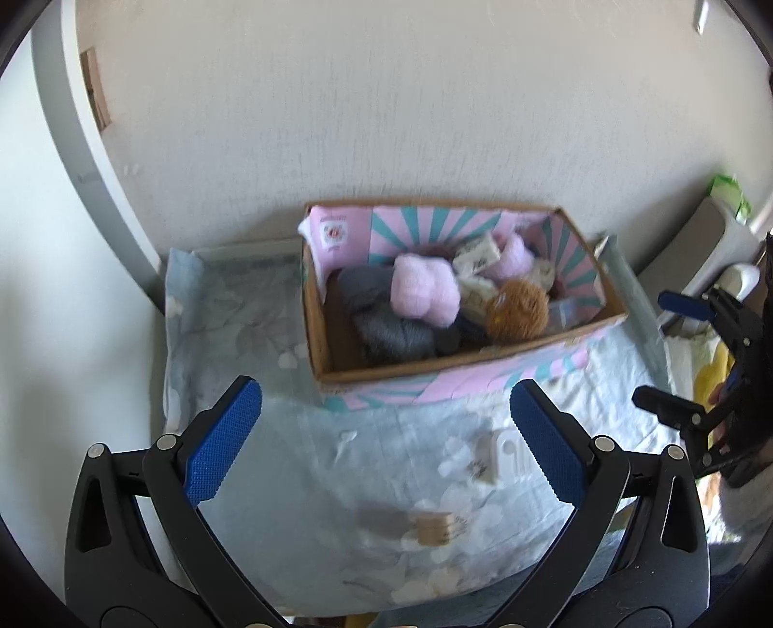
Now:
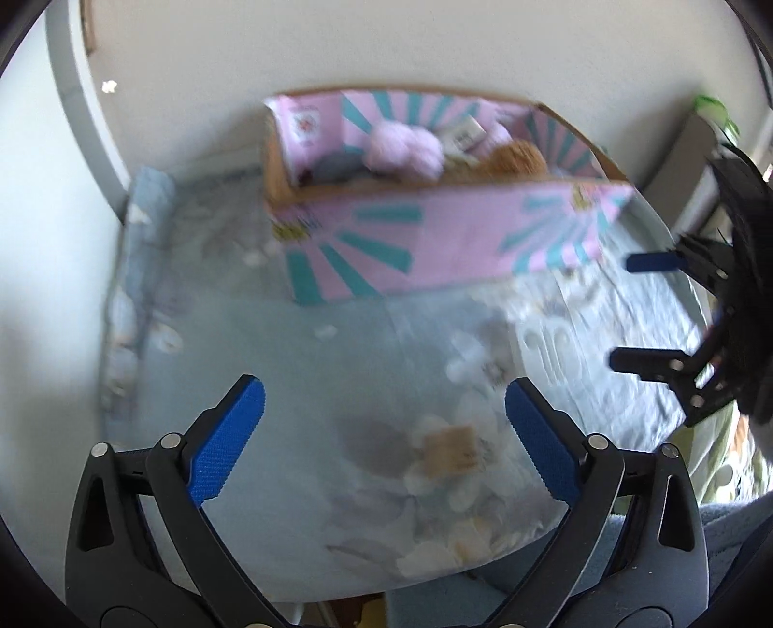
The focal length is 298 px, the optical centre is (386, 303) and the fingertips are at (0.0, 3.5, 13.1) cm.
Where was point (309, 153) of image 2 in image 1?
[336, 256]
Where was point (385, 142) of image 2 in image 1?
[410, 297]
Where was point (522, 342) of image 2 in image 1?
[501, 449]
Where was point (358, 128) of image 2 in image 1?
[383, 237]
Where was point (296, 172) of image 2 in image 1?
[323, 277]
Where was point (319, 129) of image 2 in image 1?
[347, 237]
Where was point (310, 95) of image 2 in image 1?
[340, 207]
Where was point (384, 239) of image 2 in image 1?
[403, 388]
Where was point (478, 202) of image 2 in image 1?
[481, 368]
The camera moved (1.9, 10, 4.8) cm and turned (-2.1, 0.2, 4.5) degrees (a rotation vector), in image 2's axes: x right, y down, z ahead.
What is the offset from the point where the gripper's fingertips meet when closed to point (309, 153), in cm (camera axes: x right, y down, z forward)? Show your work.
In image 1: (336, 256)
Lens distortion: too large to triangulate
Estimated depth ≈ 27.3 cm
Right of the camera ≈ -7.9 cm
Down from the camera ≈ -15.6 cm
From the fingertips = (right, down, depth) − fingertips = (-7.9, -15.6, 27.3) − (0.0, 3.5, 13.1) = (-7.9, -19.1, 14.2) cm
Between the fingers? no
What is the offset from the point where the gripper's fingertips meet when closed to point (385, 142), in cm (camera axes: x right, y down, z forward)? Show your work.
In image 1: (410, 297)
Lens distortion: too large to triangulate
Estimated depth ≈ 19.7 cm
Right of the camera ≈ -0.1 cm
Down from the camera ≈ -11.9 cm
From the fingertips = (right, down, depth) − fingertips = (-0.1, -11.9, 19.7) − (0.0, 3.5, 13.1) = (-0.1, -15.4, 6.6) cm
Between the fingers? no
